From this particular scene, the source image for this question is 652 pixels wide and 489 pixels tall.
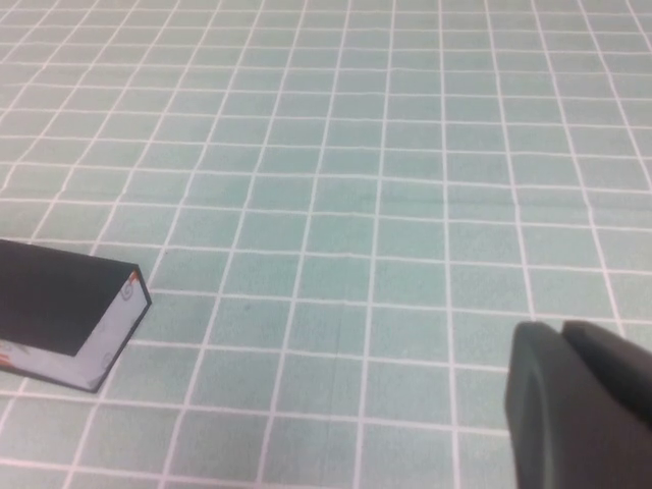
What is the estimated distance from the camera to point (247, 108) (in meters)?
0.54

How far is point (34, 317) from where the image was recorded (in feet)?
1.10

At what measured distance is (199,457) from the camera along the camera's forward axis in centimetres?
31.8

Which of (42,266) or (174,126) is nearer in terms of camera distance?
(42,266)

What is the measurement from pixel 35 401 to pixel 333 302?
0.18m

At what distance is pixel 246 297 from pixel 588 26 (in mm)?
462

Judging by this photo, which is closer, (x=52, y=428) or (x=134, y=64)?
(x=52, y=428)

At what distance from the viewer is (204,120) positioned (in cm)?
53.4

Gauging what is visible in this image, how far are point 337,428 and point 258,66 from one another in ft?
1.28

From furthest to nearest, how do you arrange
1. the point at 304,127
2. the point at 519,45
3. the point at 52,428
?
the point at 519,45
the point at 304,127
the point at 52,428

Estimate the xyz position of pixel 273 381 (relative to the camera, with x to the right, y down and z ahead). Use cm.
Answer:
(-2.8, 7.0, 34.8)

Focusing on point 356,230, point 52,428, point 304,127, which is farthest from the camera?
point 304,127

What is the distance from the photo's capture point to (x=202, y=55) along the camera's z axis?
0.61m

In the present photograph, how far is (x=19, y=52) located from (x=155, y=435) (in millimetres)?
482

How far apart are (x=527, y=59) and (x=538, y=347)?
53.9 centimetres

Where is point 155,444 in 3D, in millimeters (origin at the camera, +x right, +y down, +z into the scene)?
(-88, 98, 324)

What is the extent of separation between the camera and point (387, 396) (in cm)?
33.8

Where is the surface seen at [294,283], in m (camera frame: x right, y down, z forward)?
(-0.019, 0.017, 0.398)

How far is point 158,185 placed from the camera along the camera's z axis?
0.47m

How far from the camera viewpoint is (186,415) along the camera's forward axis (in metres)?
0.34

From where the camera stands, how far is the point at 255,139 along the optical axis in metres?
0.51

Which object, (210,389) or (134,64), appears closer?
(210,389)

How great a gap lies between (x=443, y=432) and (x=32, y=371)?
0.23 m
